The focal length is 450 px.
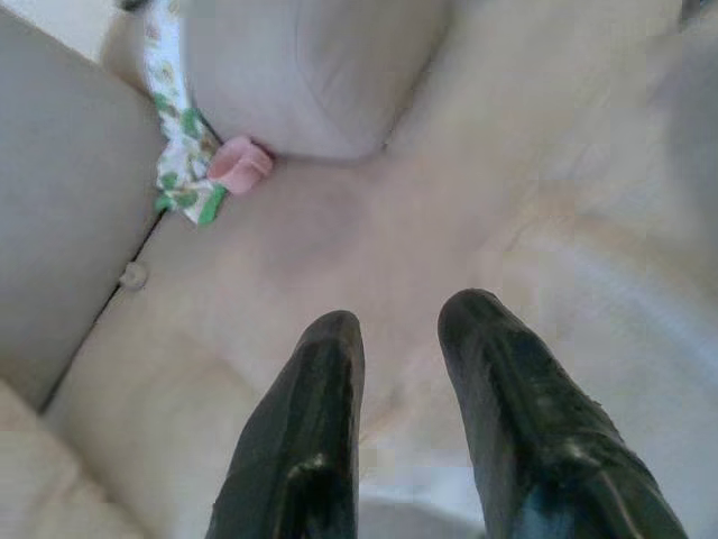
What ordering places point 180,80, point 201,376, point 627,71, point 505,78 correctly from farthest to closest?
point 180,80 → point 201,376 → point 505,78 → point 627,71

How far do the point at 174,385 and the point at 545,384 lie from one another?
53.4 centimetres

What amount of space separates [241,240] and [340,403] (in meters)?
0.517

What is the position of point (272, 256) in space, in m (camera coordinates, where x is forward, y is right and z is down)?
(0.510, -0.099, -0.022)

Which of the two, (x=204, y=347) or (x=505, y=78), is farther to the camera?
(x=204, y=347)

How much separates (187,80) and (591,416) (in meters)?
0.653

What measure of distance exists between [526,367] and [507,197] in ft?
1.031

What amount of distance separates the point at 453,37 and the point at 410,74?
0.239ft

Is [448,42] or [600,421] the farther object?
[448,42]

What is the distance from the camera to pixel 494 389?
0.069 m

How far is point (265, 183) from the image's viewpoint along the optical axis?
0.581 metres

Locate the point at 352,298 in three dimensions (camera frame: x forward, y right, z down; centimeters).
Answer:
(41.8, -0.6, 2.0)

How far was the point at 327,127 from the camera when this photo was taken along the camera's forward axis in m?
0.454

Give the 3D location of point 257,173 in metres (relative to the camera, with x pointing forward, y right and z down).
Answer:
(0.580, -0.131, -0.132)

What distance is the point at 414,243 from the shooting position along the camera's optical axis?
400 millimetres

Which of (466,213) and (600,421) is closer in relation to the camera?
(600,421)

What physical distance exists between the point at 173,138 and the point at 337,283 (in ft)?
1.366

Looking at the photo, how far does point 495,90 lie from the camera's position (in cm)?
41.6

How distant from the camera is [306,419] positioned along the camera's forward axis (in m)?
0.063

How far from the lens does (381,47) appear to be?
17.15 inches

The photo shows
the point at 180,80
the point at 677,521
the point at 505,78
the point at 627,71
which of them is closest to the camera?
the point at 677,521

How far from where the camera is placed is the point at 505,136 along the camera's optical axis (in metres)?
0.386

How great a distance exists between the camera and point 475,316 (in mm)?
86
